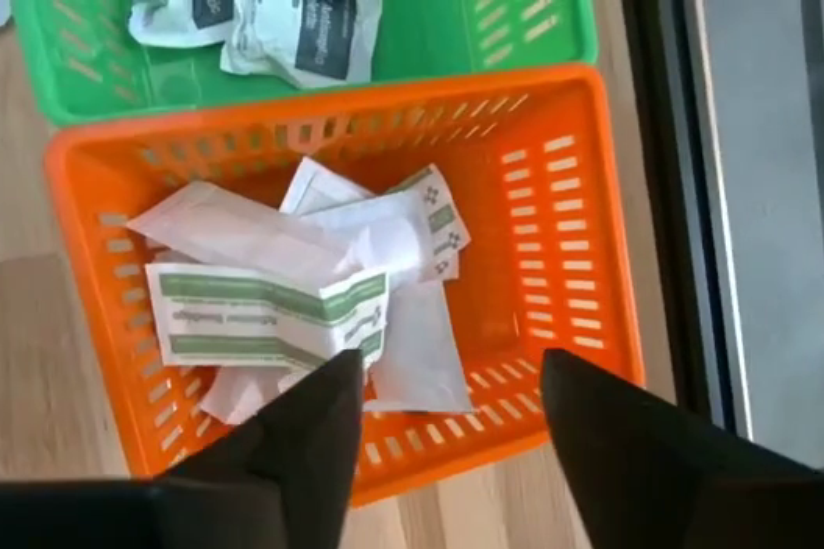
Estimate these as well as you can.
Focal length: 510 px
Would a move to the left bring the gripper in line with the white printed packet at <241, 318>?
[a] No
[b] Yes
b
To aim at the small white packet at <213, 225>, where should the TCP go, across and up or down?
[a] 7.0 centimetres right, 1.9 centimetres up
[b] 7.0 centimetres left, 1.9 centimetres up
b
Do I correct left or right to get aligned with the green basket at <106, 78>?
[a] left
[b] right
a
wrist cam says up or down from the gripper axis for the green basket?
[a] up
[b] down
a
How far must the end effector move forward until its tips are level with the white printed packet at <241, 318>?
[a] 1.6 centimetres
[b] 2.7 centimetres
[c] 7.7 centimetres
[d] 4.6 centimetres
d
